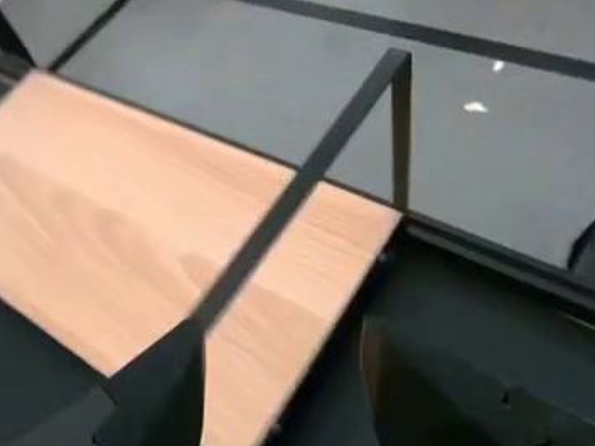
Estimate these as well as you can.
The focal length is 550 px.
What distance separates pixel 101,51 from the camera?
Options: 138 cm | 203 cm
203 cm
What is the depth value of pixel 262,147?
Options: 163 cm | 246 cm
163 cm
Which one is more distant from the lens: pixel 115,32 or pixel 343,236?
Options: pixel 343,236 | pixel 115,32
pixel 115,32
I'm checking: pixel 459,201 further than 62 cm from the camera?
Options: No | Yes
Yes
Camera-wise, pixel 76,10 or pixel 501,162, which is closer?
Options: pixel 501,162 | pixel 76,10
pixel 501,162
